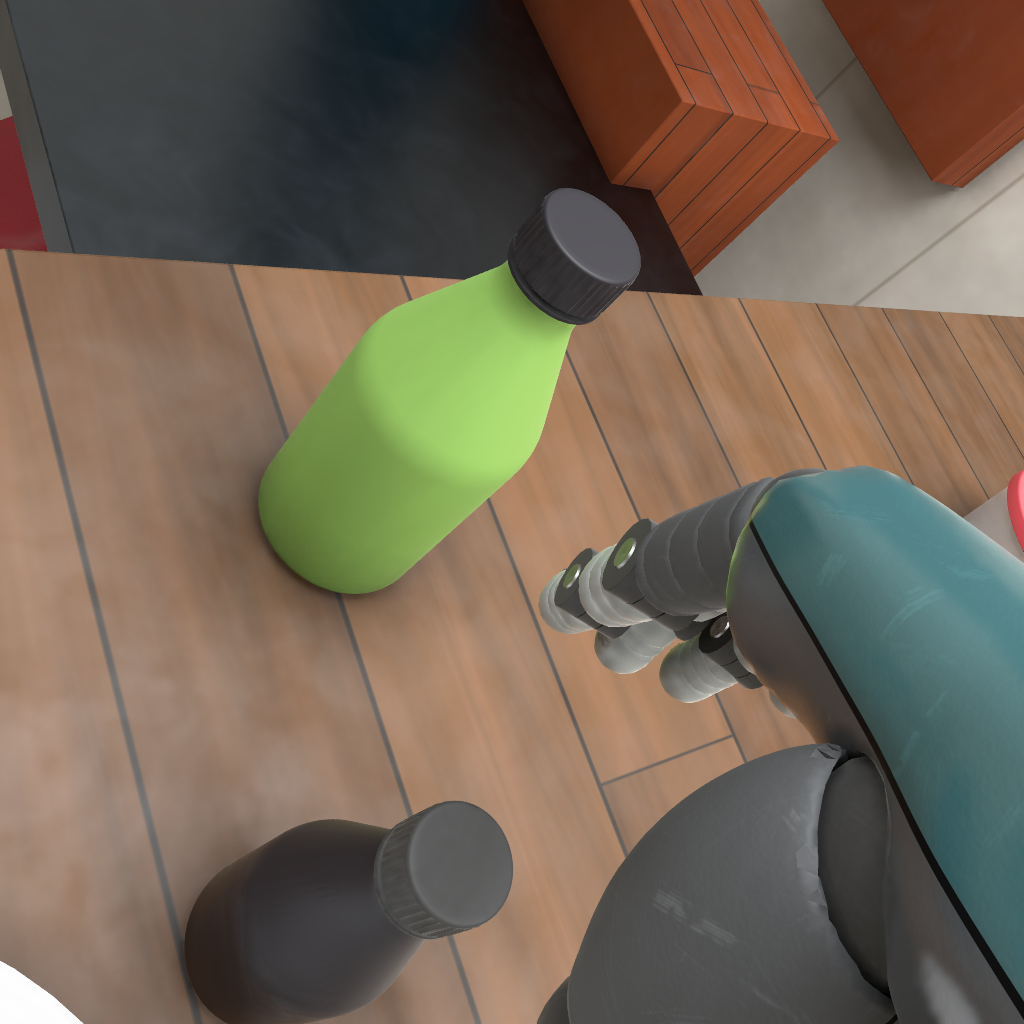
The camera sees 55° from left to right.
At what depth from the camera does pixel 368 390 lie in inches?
12.23

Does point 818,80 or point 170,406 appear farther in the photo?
point 818,80

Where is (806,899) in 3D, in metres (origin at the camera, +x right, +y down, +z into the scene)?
(0.027, 0.035, 0.090)

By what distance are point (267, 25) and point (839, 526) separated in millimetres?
912

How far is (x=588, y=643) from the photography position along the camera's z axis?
0.448 metres

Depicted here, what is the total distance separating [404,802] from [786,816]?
288 mm

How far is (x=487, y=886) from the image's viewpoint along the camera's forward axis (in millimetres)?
222

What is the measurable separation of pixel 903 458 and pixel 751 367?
0.141 meters

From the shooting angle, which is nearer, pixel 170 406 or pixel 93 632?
pixel 93 632

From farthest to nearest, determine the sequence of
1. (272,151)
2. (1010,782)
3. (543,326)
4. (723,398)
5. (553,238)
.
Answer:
(272,151) > (723,398) > (543,326) > (553,238) > (1010,782)

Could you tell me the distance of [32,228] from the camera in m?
1.239

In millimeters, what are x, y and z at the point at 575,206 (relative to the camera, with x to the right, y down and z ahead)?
(18, -86, 276)

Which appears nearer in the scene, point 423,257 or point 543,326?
point 543,326

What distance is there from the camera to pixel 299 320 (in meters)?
0.443

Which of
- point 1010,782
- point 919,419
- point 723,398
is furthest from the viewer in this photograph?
point 919,419

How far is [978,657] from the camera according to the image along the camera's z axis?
91mm

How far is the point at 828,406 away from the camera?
2.168 ft

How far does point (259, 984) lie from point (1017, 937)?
23.3 centimetres

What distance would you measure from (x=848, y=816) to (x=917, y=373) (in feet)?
2.408

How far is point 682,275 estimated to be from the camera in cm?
106.1

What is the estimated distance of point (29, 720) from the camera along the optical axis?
30.7 cm

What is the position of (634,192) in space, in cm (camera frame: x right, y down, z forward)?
(13.6, -35.4, 108.7)

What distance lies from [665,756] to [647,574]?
0.290 meters
